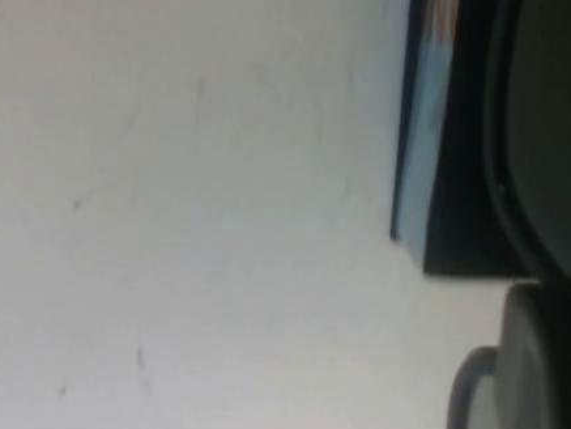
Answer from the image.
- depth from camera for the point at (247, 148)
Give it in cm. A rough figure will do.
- 22 cm
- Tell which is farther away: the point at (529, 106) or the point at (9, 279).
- The point at (9, 279)
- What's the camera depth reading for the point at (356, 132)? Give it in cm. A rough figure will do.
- 22 cm
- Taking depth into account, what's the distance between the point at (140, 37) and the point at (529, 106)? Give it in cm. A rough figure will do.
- 10 cm
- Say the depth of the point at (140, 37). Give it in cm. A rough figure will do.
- 21 cm
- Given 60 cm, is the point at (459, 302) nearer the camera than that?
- Yes
